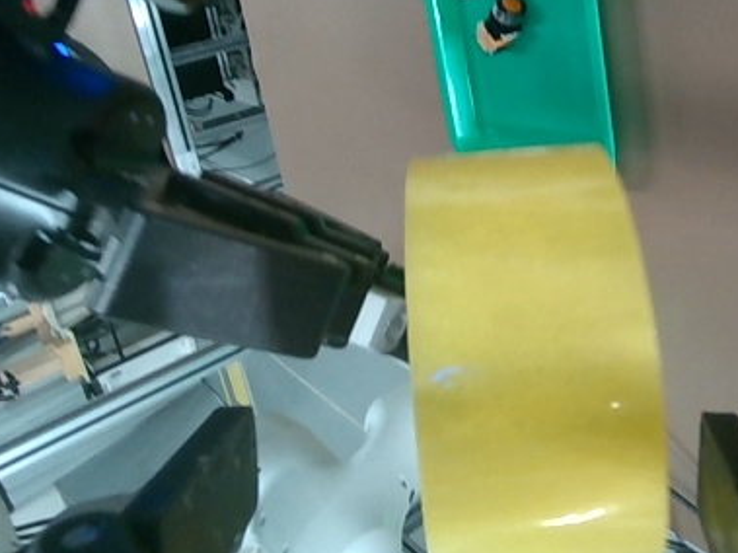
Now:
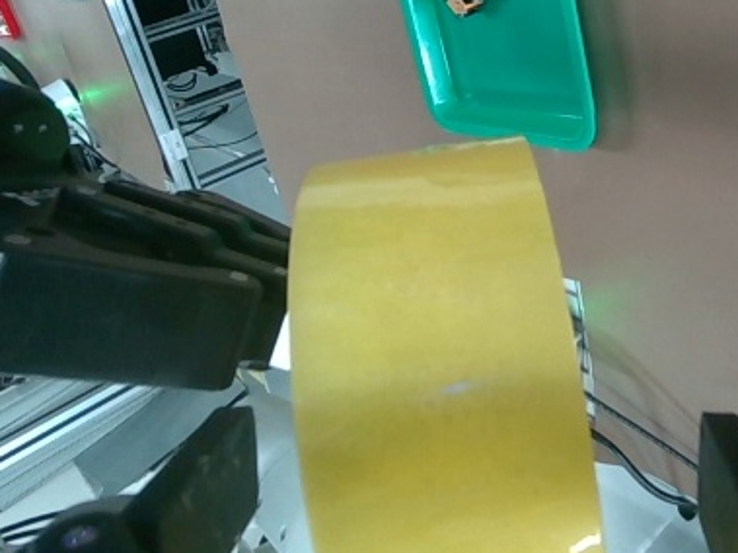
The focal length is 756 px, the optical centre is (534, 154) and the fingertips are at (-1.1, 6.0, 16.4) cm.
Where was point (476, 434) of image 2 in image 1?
[563, 386]
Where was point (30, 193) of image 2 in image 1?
[138, 175]
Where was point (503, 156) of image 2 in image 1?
[583, 158]
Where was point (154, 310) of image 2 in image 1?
[260, 279]
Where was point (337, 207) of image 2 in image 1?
[443, 191]
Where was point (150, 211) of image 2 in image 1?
[245, 197]
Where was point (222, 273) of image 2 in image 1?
[315, 253]
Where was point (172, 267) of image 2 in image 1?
[276, 243]
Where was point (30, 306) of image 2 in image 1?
[162, 264]
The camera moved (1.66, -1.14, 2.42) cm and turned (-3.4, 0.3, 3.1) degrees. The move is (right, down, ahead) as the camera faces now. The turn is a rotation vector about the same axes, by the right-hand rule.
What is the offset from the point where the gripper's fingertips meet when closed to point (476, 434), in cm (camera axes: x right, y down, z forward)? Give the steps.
Same point in image 1: (563, 386)
Lens distortion: small
Corrected for the turn = (563, 386) rotated by (3.4, -0.3, -3.1) degrees = (570, 336)
Shift in y = 336 − 434 = -98 px
Pixels from centre = 336 − 154 = 182 px
Depth = (focal length × move down − pixels from centre × move ahead) ÷ shift = (756 × (-1.14) − 182 × 2.42) ÷ (-98) = (-861.84 − 440.44) ÷ (-98) = -1302.28 ÷ (-98) = 13.3 cm
Right of the camera = (x − centre x) × depth ÷ focal length = (476 − 534) × 13.3 ÷ 756 = -1.0 cm
Down from the camera = (y − centre y) × depth ÷ focal length = (434 − 154) × 13.3 ÷ 756 = 4.9 cm
Offset = (right, down, depth) − fingertips = (-1.0, 4.9, 13.3) − (-1.1, 6.0, 16.4) = (0.1, -1.1, -3.1) cm
Between the fingers? maybe
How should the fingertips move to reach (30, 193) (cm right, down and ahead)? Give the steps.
Same point in image 1: (138, 175)
Lens distortion: small
Corrected for the turn = (138, 175) rotated by (3.4, -0.3, -3.1) degrees = (134, 152)
Shift in x = 134 − 30 = 104 px
Pixels from centre = 134 − 534 = -400 px
Depth = (focal length × move right − pixels from centre × move ahead) ÷ shift = (756 × 1.66 − (-400) × 2.42) ÷ 104 = (1254.96 − (-968)) ÷ 104 = 2222.96 ÷ 104 = 21.4 cm
Right of the camera ≈ -14.5 cm
Down from the camera ≈ 1.1 cm
Offset = (right, down, depth) − fingertips = (-14.5, 1.1, 21.4) − (-1.1, 6.0, 16.4) = (-13.4, -4.9, 5.0) cm
Between the fingers? no
